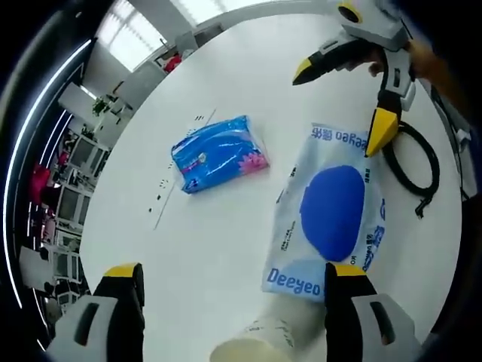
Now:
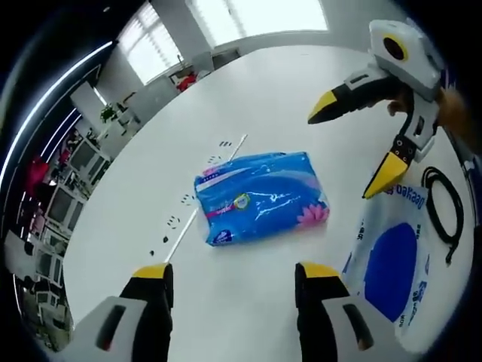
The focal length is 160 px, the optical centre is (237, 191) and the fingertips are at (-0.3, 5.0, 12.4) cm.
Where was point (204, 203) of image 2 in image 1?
[178, 163]
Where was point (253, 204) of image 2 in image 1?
[210, 158]
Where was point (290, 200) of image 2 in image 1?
[236, 153]
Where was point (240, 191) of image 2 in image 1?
[201, 151]
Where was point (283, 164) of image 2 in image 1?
[228, 126]
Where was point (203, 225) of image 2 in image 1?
[180, 178]
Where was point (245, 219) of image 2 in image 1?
[207, 170]
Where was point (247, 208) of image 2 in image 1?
[207, 162]
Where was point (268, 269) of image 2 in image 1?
[227, 205]
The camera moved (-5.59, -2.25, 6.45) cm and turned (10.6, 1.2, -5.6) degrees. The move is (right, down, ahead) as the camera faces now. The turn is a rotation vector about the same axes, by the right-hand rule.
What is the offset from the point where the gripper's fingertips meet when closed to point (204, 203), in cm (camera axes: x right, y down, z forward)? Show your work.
Match in image 1: (178, 163)
Lens distortion: too large to triangulate
Depth ~ 16.8 cm
Right of the camera = (x - centre x) * depth / focal length = (204 - 237) * 16.8 / 160 = -3.5 cm
Down from the camera = (y - centre y) * depth / focal length = (203 - 191) * 16.8 / 160 = 1.3 cm
From the fingertips = (right, down, depth) - fingertips = (-3.5, 1.3, 16.8) - (-0.3, 5.0, 12.4) = (-3.2, -3.7, 4.4) cm
Is that point where the fingertips would close? no
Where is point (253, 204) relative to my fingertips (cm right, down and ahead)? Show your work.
Match in image 1: (210, 158)
Lens distortion: small
Corrected for the turn = (210, 158) rotated by (-10.6, -1.2, 5.6) degrees = (209, 185)
Disparity in x = 209 - 253 = -44 px
Pixels from centre = 209 - 237 = -28 px
Depth = (focal length * move right - pixels from centre * move ahead) / disparity = (160 * (-5.59) - (-28) * 6.45) / (-44) = (-894.4 - (-180.6)) / (-44) = -713.8 / (-44) = 16.2 cm
Right of the camera = (x - centre x) * depth / focal length = (253 - 237) * 16.2 / 160 = 1.6 cm
Down from the camera = (y - centre y) * depth / focal length = (204 - 191) * 16.2 / 160 = 1.3 cm
From the fingertips = (right, down, depth) - fingertips = (1.6, 1.3, 16.2) - (-0.3, 5.0, 12.4) = (1.9, -3.7, 3.8) cm
Is that point where the fingertips would close? no
